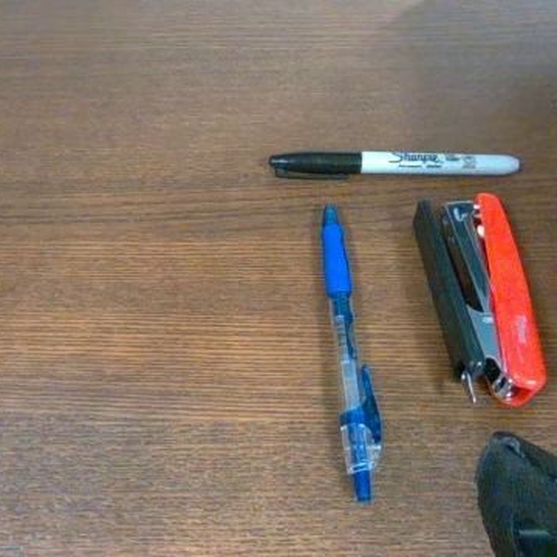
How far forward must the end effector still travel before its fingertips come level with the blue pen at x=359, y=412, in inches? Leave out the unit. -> 3.4
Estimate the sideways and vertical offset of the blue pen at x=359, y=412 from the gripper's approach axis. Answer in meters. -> right by 0.049 / down by 0.064
